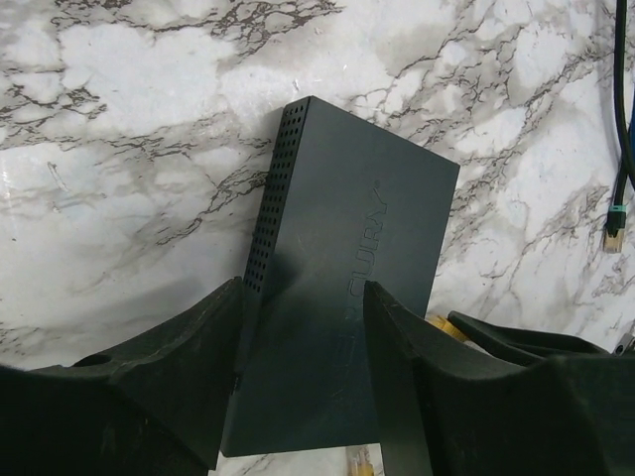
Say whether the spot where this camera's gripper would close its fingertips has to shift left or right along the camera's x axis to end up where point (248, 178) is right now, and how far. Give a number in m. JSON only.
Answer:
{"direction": "left", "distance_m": 0.027}

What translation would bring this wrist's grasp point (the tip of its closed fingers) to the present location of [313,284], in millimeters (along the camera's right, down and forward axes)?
(3, 0, 26)

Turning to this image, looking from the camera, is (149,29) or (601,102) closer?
(149,29)

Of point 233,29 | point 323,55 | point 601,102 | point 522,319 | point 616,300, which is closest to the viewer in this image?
point 233,29

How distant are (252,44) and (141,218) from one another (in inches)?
3.60

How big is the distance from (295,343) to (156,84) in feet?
0.41

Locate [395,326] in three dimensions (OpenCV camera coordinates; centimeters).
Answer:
(1.9, 2.1, 9.7)

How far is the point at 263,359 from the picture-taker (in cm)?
16.7

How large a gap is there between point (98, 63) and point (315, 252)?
4.41 inches

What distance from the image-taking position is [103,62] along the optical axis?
14.6cm

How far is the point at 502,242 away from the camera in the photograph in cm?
28.2

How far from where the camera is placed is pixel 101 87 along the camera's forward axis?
0.480ft

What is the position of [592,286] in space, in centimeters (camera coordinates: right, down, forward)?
(25.5, 4.1, 35.9)

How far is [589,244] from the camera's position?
34.7 centimetres

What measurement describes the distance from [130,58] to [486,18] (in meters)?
0.22

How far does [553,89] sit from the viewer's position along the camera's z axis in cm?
29.1

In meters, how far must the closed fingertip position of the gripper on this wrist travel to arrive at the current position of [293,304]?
0.02

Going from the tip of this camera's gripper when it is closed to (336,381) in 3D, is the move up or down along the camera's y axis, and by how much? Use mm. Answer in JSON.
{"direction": "down", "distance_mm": 48}

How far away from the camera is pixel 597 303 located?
0.37 metres

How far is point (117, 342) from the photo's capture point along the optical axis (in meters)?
0.16

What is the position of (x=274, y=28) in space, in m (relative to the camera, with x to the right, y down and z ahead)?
(-0.021, -0.099, 0.177)

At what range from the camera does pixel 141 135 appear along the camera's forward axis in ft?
0.51

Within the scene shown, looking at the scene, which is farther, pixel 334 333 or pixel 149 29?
pixel 334 333

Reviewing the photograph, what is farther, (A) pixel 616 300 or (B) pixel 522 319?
(A) pixel 616 300

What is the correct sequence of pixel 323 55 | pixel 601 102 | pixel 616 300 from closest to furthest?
pixel 323 55 < pixel 601 102 < pixel 616 300

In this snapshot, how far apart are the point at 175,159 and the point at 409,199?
0.370 feet

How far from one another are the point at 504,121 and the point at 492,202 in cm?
5.7
